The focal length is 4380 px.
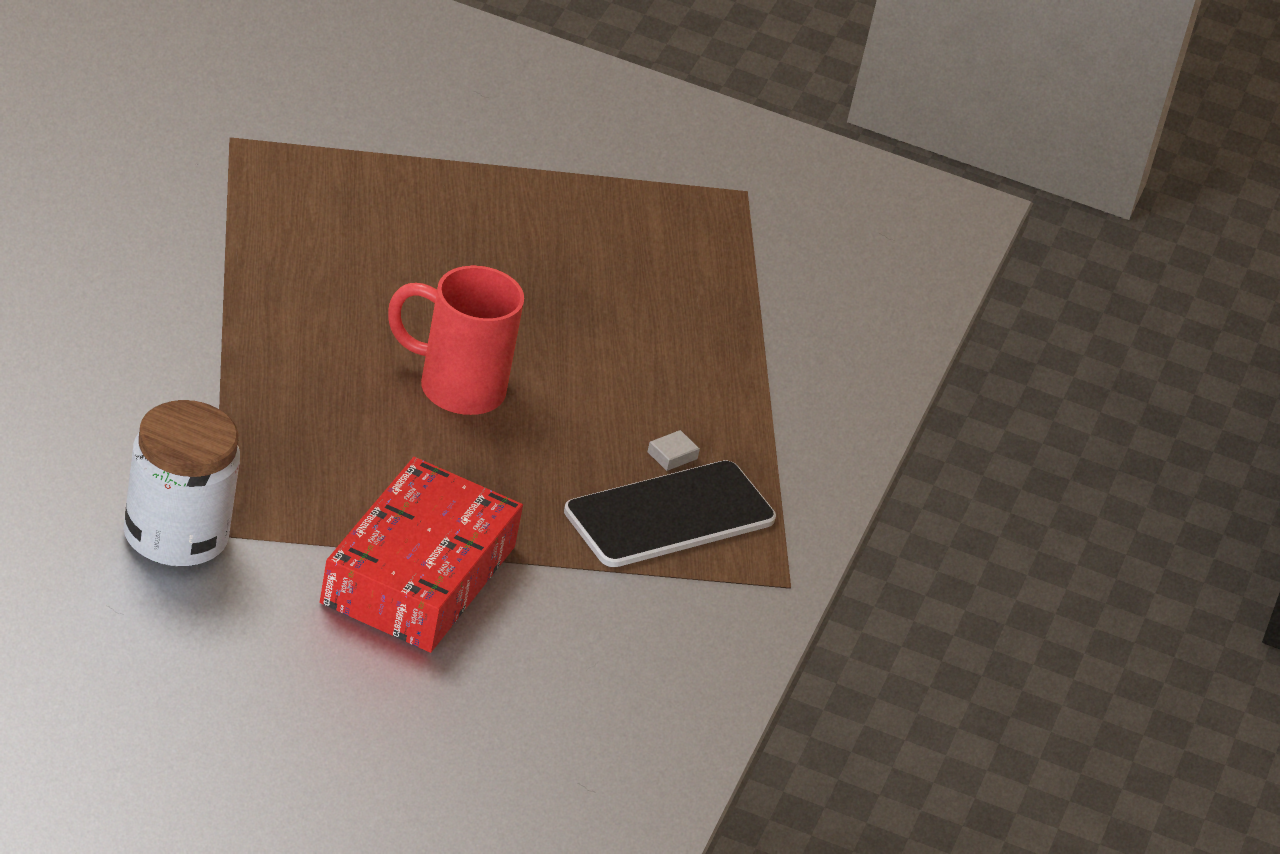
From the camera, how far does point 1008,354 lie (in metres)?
5.032

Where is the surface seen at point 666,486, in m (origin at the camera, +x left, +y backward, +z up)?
(-0.020, -3.349, -0.045)

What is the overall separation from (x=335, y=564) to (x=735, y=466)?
0.369 metres

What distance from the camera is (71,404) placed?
10.896 ft

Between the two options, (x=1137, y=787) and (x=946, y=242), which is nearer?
(x=946, y=242)

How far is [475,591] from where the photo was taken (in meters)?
3.224

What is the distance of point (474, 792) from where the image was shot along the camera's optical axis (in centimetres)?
307.8

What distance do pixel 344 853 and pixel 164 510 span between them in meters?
0.310

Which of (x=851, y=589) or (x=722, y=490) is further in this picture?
(x=851, y=589)

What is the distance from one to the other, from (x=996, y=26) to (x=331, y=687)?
7.333 ft

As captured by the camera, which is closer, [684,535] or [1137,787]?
[684,535]

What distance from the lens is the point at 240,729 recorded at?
121.53 inches

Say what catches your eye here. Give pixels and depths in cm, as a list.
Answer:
- block (673, 450): 337.7 cm
- jar (182, 483): 314.4 cm

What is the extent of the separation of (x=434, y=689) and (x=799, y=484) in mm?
391

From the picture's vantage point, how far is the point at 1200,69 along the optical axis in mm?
5545

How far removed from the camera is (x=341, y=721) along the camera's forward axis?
10.202 ft

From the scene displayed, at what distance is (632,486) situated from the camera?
3.343 metres

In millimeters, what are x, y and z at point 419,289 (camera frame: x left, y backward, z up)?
(169, -3366, 106)
